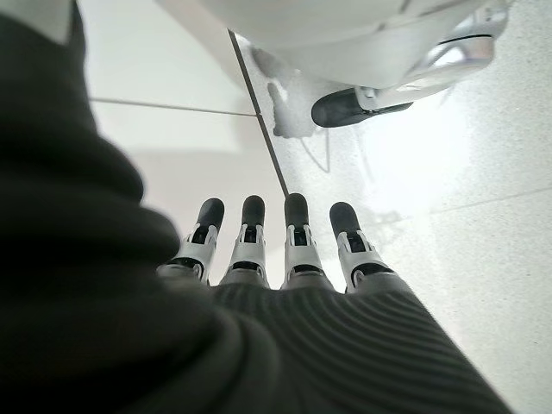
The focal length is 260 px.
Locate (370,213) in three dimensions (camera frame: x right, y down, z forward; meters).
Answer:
(0.246, 0.010, 0.547)

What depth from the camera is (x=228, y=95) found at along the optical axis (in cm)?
41.6

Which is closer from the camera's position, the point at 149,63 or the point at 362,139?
the point at 149,63

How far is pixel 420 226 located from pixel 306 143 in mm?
287

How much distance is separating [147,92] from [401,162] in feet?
1.531

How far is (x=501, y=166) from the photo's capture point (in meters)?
0.452

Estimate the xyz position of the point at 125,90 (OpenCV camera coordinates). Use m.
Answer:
(-0.120, -0.110, 0.240)

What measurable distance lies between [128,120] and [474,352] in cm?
75.5

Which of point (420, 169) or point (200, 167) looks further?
point (420, 169)

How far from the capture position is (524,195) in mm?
449

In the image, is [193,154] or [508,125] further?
[508,125]

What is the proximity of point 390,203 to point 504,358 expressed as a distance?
1.300 feet

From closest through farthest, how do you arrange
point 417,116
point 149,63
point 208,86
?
1. point 149,63
2. point 208,86
3. point 417,116

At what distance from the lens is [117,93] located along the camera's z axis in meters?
0.232

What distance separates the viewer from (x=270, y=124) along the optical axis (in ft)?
1.856

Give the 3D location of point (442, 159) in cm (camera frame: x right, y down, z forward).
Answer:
(35.1, -9.2, 48.2)

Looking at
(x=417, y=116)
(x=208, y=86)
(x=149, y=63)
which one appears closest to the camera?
(x=149, y=63)

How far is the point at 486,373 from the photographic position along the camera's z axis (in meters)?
0.532

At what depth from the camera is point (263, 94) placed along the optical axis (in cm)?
55.4

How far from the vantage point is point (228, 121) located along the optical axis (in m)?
0.397

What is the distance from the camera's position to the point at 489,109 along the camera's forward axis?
0.435m

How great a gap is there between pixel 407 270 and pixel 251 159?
41.3cm

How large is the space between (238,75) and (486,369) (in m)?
0.781
